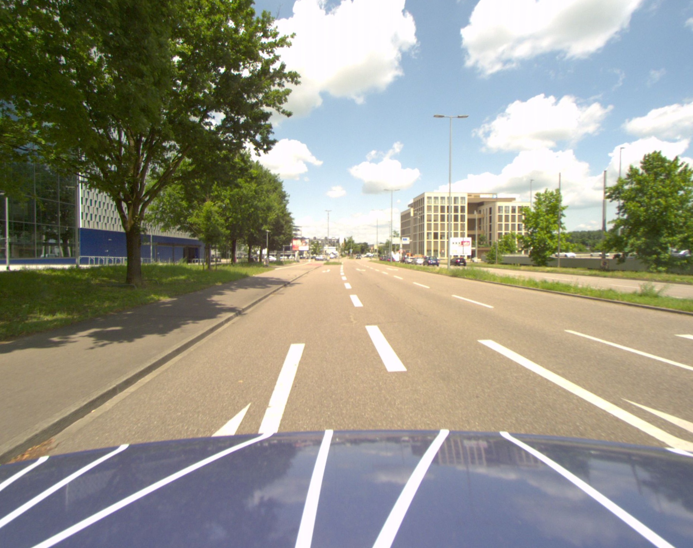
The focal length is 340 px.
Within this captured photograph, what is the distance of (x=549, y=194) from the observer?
46.4m

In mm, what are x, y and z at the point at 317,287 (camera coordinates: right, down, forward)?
(-1636, 701, 18257)

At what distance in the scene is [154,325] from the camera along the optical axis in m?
7.85

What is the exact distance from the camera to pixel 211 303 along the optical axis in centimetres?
1145

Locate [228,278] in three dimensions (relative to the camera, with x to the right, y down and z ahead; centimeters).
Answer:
(-693, 24, 1950)

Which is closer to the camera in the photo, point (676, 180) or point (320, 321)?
point (320, 321)

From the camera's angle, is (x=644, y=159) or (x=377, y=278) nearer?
(x=377, y=278)

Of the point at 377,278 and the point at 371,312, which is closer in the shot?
the point at 371,312

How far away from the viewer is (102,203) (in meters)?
35.9

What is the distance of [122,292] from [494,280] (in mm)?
16735

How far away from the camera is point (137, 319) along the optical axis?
8310 mm

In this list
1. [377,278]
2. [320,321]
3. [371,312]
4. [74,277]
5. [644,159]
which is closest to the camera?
[320,321]

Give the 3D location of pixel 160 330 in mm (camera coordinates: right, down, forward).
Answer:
(-4160, 1233, 7407)

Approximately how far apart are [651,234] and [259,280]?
106 ft

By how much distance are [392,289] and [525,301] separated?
6141 millimetres

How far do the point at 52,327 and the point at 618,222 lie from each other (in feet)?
124

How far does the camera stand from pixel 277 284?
18.9 meters

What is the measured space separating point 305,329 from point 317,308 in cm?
321

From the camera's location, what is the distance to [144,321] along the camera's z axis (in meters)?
8.18

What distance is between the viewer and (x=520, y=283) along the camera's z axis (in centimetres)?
1616

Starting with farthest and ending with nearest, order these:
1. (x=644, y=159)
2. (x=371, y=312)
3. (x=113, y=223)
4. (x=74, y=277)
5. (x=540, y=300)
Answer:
(x=113, y=223) → (x=644, y=159) → (x=74, y=277) → (x=540, y=300) → (x=371, y=312)

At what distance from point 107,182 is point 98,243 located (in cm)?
2935

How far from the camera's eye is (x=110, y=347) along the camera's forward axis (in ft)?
19.6
